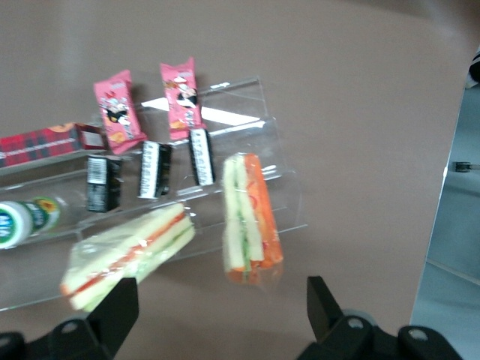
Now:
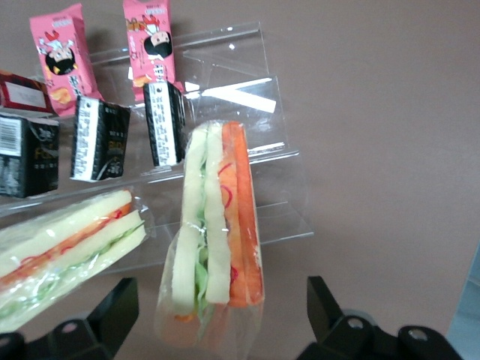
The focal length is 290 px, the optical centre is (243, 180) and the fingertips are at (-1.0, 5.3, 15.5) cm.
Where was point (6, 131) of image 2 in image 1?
[95, 167]
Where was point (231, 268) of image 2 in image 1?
[262, 243]
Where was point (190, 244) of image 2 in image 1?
[236, 230]
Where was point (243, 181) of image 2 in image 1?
[262, 192]
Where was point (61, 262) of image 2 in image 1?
[148, 250]
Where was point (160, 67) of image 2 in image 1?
[189, 113]
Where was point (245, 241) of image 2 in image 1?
[268, 227]
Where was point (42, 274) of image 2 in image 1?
[140, 257]
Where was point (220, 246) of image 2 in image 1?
[254, 230]
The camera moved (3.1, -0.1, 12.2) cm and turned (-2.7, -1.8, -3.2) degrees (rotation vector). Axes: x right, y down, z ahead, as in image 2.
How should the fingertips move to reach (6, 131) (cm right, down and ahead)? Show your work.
Same point in image 1: (95, 167)
Lens distortion: small
Corrected for the turn = (95, 167) rotated by (2.7, 1.8, 3.2) degrees = (107, 146)
Parallax in x = 107 - 6 = 101 px
Pixels from centre = 107 - 243 = -136 px
Depth = (focal length × move right - pixels from centre × move ahead) / parallax = (290 × 3.1 - (-136) × 12.2) / 101 = (899 - (-1659.2)) / 101 = 2558.2 / 101 = 25.3 cm
Right of the camera ≈ -20.9 cm
Down from the camera ≈ -4.3 cm
Offset = (right, down, depth) - fingertips = (-20.9, -4.3, 25.3) - (-1.0, 5.3, 15.5) = (-19.9, -9.6, 9.8) cm
Is that point where the fingertips would close? no
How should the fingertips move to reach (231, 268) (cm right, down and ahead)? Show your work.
Same point in image 1: (262, 243)
Lens distortion: small
Corrected for the turn = (262, 243) rotated by (2.7, 1.8, 3.2) degrees = (268, 230)
Parallax in y = 230 - 268 = -38 px
Pixels from centre = 230 - 180 = 50 px
Depth = (focal length × move down - pixels from centre × move ahead) / parallax = (290 × (-0.1) - 50 × 12.2) / (-38) = (-29 - 610) / (-38) = -639 / (-38) = 16.8 cm
Right of the camera = (x - centre x) × depth / focal length = (231 - 243) × 16.8 / 290 = -0.7 cm
Down from the camera = (y - centre y) × depth / focal length = (268 - 180) × 16.8 / 290 = 5.1 cm
Offset = (right, down, depth) - fingertips = (-0.7, 5.1, 16.8) - (-1.0, 5.3, 15.5) = (0.3, -0.2, 1.3) cm
Is that point where the fingertips would close? maybe
